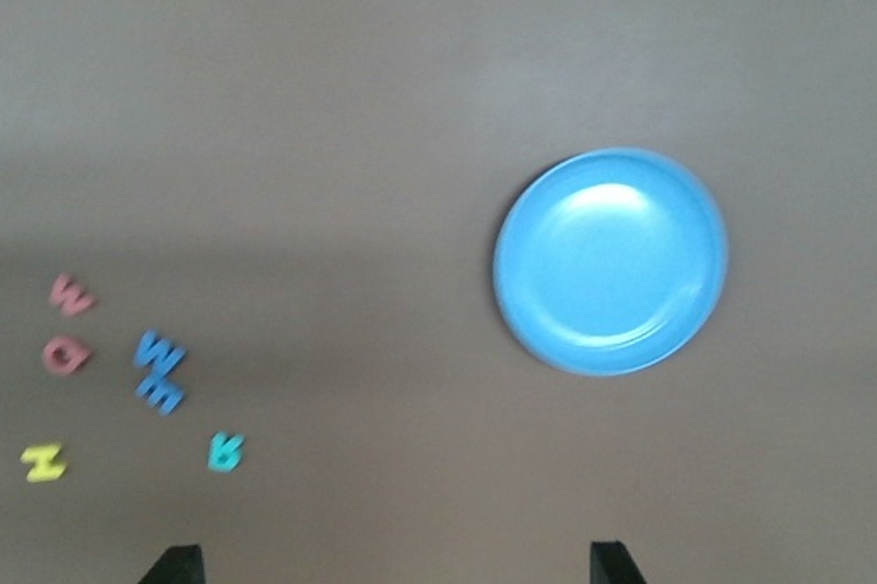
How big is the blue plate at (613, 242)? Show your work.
True span ≈ 20.1 cm
Edge pixels: (495, 262), (725, 262)
Span in the image = 725 - 495 = 230 px
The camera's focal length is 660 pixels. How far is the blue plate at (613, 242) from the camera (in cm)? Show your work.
Depth = focal length * true span / span in the image = 660 * 20.1 / 230 = 57.7 cm
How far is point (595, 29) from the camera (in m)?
0.545
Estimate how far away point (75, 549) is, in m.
0.649
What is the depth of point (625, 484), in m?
0.639
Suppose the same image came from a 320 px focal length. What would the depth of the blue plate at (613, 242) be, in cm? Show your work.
Depth = focal length * true span / span in the image = 320 * 20.1 / 230 = 28.0 cm
